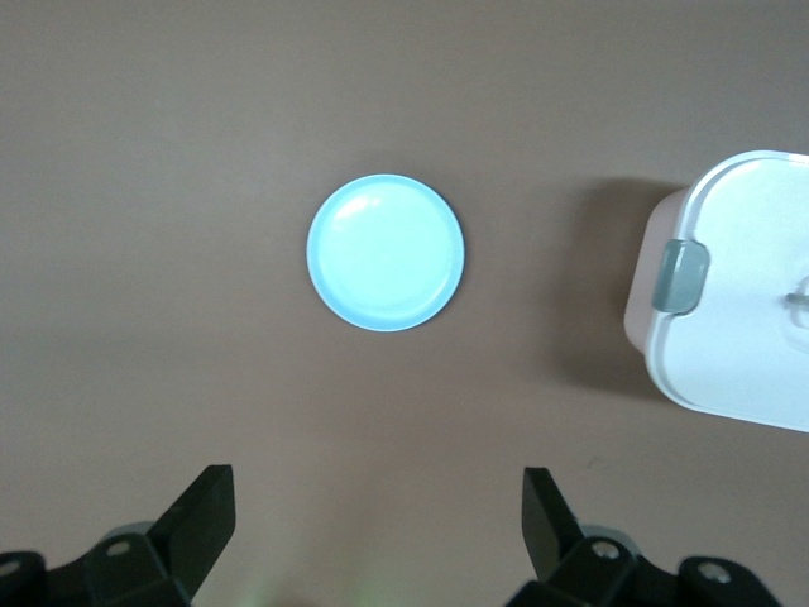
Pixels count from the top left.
Q: Is the fingertip distance to the blue plate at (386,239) shorter than 23 cm?
A: nope
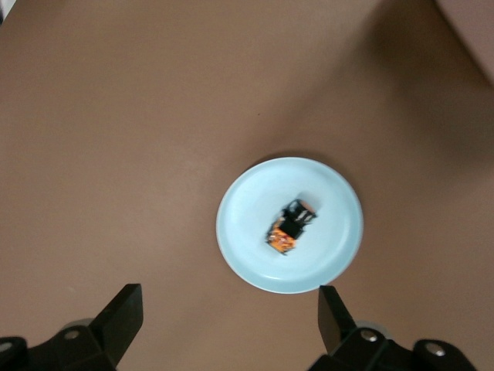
Q: Is the fingertip distance to the blue plate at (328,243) shorter than 49 cm?
A: yep
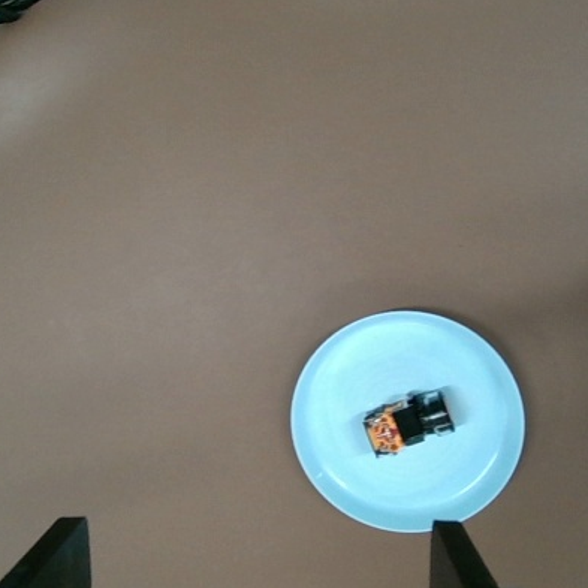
Q: Is the fingertip distance to the blue plate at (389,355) shorter than 75 cm?
A: yep
